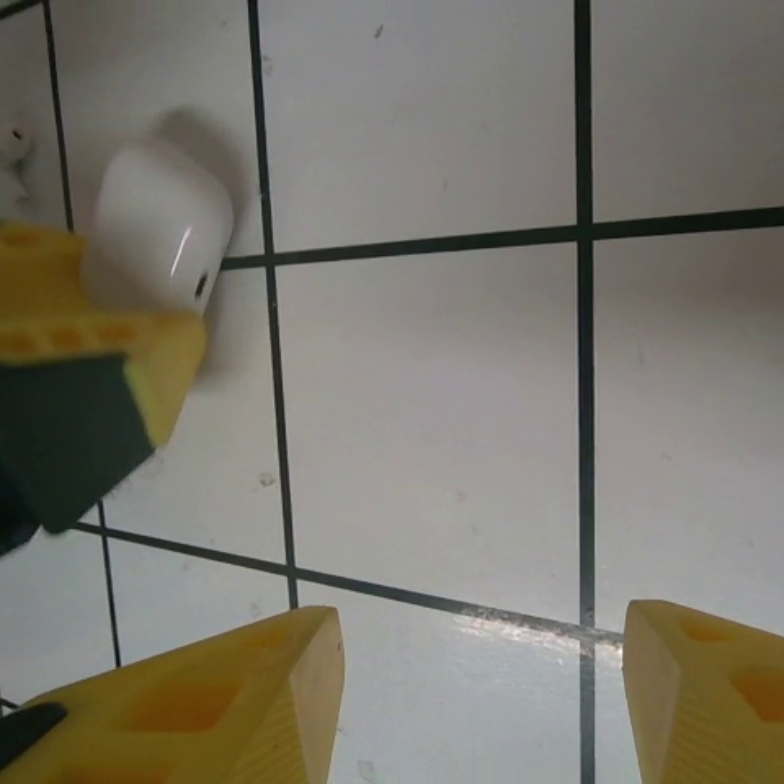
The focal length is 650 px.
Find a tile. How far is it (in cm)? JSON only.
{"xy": [430, 366], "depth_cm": 17.6}
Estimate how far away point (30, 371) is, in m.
0.15
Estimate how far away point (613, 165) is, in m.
0.15
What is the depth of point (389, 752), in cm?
20.1
